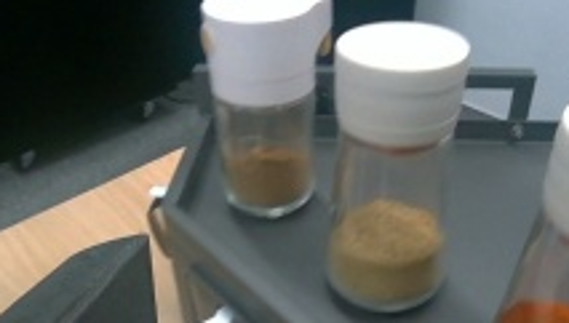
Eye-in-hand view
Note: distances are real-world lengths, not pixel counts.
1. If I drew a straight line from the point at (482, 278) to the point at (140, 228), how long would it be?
39.5 cm
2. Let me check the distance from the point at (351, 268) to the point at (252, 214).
10.5 cm
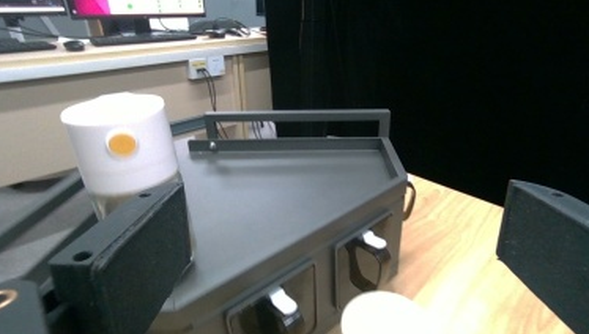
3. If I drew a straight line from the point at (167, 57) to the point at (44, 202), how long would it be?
134.0 cm
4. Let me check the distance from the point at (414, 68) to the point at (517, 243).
123.0 cm
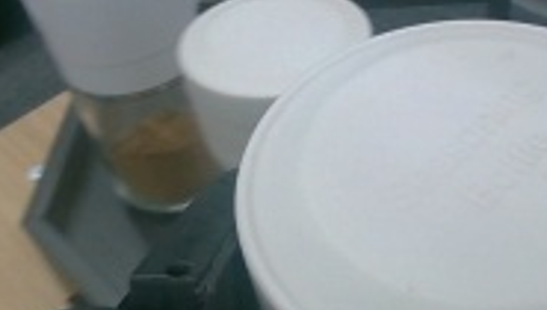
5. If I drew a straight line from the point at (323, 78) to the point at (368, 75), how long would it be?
0.6 cm
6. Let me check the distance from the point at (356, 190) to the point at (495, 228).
1.7 cm
